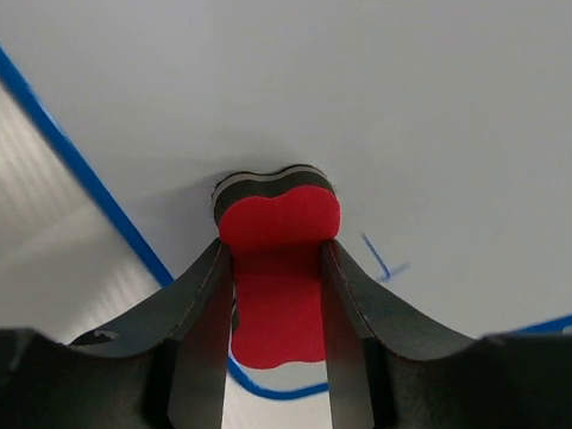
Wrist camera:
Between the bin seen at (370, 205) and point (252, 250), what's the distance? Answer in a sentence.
No bin in view, so I can't say.
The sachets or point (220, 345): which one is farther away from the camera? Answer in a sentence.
I can't tell, because I don't see any sachets.
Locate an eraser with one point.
(277, 259)
